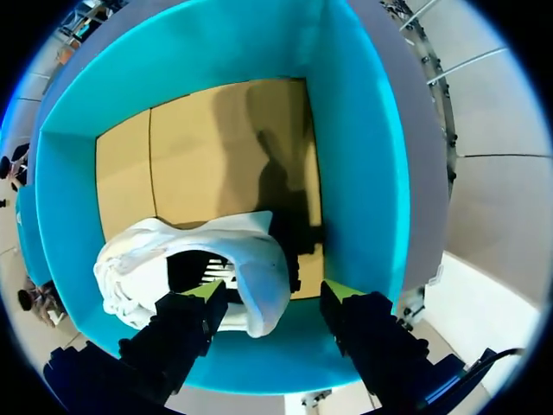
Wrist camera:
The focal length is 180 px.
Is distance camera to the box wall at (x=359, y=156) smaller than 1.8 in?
No.
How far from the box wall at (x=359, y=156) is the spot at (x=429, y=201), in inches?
8.5 in.
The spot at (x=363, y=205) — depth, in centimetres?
10.2 cm.
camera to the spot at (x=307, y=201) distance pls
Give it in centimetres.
20.2 cm.
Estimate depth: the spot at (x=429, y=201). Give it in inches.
8.1 in.
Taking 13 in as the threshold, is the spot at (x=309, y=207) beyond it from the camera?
No.
